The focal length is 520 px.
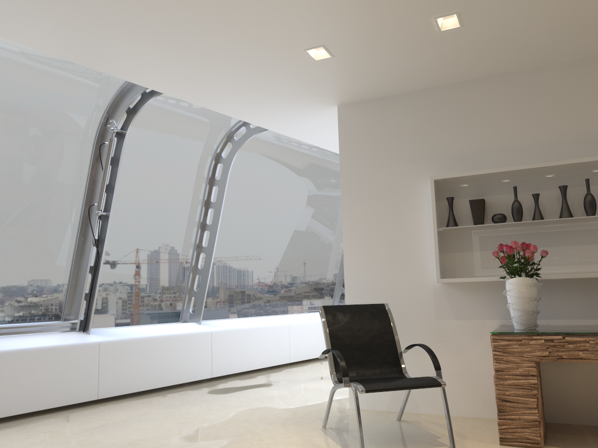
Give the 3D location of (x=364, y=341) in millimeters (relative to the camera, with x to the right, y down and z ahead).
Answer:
(528, 945, 4158)

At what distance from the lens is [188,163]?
6.46 meters

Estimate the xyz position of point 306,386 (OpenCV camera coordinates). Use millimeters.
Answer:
(84, 1874, 5966)

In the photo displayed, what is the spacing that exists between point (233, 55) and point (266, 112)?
1296 millimetres

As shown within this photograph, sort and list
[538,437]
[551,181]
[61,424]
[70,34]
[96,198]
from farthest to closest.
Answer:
[96,198] > [61,424] > [551,181] > [70,34] > [538,437]

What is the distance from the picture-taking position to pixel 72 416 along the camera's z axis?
4.77 m

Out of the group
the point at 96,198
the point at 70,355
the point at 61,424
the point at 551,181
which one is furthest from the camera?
the point at 96,198

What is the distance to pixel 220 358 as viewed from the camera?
6603 millimetres

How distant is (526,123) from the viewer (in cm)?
437

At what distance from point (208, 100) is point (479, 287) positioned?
9.80 ft

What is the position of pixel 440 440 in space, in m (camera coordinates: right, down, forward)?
(1.00, 1.53, 3.65)

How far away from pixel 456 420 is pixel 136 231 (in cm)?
398

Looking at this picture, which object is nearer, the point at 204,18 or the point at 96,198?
the point at 204,18

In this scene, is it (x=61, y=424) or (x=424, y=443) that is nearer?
(x=424, y=443)

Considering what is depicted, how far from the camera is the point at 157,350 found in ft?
19.3

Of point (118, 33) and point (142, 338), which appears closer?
point (118, 33)

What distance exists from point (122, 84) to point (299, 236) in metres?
4.01

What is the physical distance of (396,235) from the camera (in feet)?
15.6

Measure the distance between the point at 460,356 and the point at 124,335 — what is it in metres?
3.53

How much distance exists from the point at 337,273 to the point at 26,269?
5493 millimetres

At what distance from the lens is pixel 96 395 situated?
525 centimetres

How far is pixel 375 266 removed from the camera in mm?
4799

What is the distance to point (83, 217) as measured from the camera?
549 centimetres
